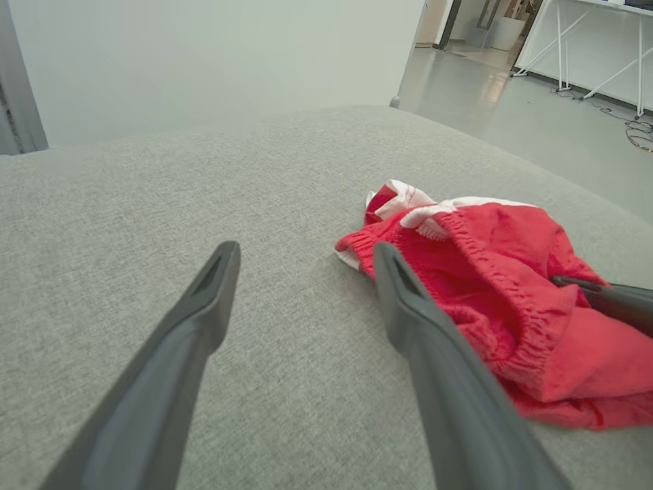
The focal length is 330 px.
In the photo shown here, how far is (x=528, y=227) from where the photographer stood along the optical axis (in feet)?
0.750

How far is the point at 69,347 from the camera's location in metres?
0.128

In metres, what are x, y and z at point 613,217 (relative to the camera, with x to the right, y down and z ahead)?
(0.290, -0.028, 0.352)

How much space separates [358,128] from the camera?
411 mm

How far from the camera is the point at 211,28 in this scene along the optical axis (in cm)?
55.6

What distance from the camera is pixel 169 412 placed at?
58mm

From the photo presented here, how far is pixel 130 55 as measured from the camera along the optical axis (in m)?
0.490

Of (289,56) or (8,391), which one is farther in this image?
(289,56)

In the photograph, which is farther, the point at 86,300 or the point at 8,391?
the point at 86,300

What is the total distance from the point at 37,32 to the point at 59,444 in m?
0.551

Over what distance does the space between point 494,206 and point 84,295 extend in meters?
0.239

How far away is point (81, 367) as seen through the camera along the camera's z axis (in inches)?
4.88

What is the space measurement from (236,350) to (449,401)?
10.3 centimetres

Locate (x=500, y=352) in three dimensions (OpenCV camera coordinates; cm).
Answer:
(7.7, 4.8, 15.5)

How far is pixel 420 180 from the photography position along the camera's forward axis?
317 mm

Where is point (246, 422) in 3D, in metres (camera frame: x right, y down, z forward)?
(-0.030, 0.068, 0.126)

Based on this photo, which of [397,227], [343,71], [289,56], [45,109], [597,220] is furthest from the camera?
[343,71]

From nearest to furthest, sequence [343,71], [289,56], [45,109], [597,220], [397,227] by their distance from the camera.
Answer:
[397,227] → [597,220] → [45,109] → [289,56] → [343,71]

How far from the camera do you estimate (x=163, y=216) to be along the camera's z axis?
0.203m

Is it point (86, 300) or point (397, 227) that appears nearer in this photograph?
point (86, 300)

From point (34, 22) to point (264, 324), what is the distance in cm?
54.4

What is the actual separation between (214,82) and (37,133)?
1.027 ft

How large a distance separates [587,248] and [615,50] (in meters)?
3.927
